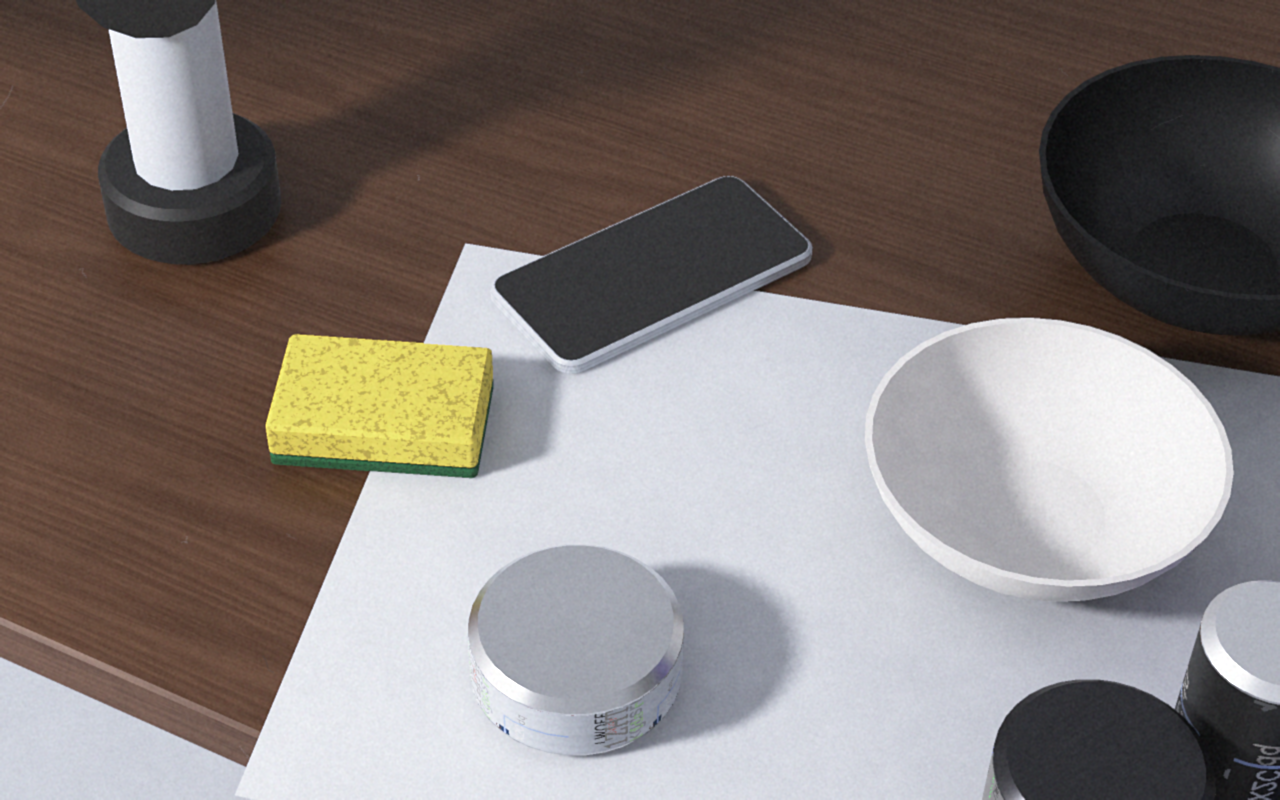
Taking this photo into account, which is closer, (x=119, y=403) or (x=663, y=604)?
(x=663, y=604)

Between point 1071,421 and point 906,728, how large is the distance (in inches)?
7.06

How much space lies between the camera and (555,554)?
91.2 centimetres

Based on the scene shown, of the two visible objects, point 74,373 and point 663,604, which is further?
point 74,373

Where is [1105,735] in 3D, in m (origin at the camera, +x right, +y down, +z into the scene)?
(0.157, 0.113, 0.762)

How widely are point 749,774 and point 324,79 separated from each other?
0.480 metres

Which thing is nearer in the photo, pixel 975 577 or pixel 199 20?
pixel 975 577

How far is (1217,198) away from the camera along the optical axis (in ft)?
3.662

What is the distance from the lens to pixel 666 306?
105.3 centimetres

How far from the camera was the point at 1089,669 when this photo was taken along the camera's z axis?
920 mm

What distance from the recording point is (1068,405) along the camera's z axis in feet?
3.284

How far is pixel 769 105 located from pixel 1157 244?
213 millimetres

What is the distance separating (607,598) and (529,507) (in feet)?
0.303

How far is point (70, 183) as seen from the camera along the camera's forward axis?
3.678 ft

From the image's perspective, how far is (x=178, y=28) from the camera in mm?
987

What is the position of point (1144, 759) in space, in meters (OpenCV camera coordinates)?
(0.168, 0.120, 0.756)

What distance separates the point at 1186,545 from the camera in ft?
2.971
